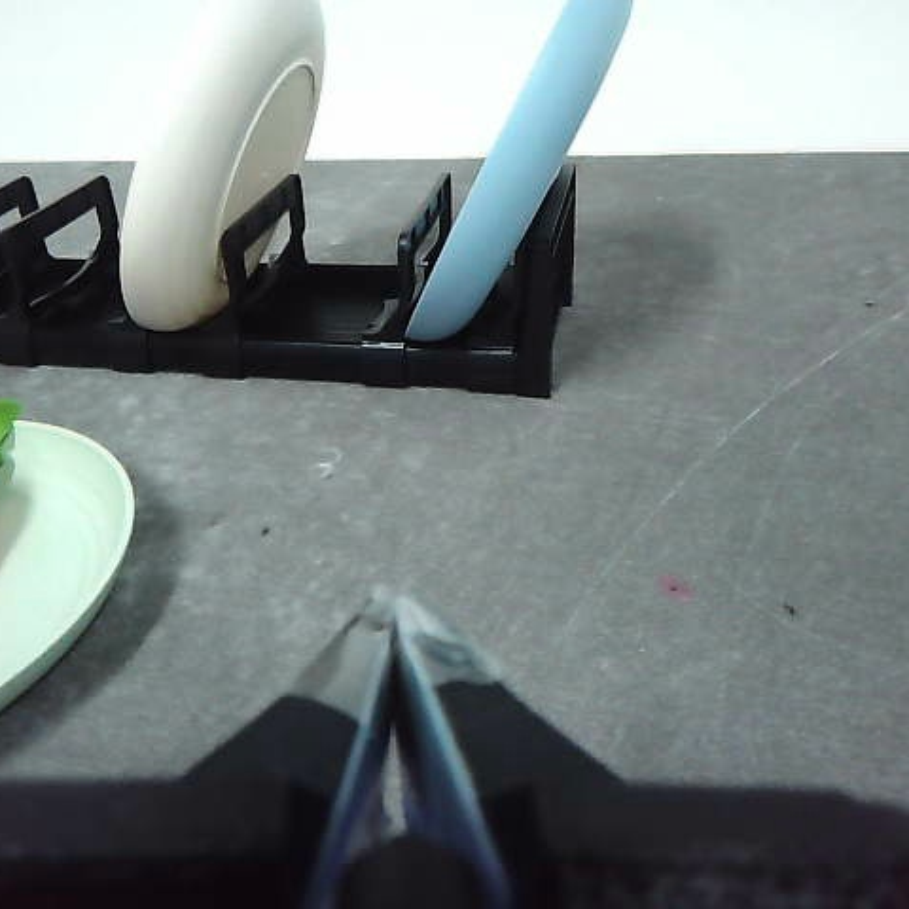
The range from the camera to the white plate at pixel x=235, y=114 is 14.7 inches.
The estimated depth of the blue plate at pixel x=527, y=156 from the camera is 13.0 inches.
